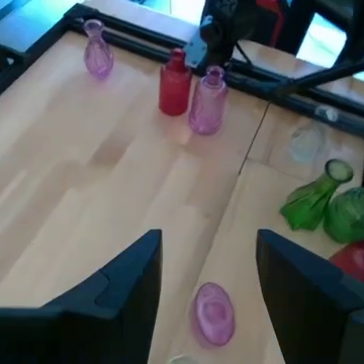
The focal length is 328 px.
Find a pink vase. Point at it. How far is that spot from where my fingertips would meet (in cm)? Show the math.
Where the fingertips would meet: pixel (208, 242), depth ≈ 11.0 cm
Pink vase: pixel (214, 312), depth ≈ 35.4 cm
Forward = object depth − fingertip depth = 35.4 − 11.0 = 24.4 cm
Right of the fingertips ≈ 3.0 cm
Down from the fingertips ≈ 11.9 cm
Straight-line distance = √(forward² + right² + down²) = √(24.4² + 3.0² + 11.9²) = 27.3 cm
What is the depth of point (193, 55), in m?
0.715
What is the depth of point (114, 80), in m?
0.697
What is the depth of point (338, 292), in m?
0.064
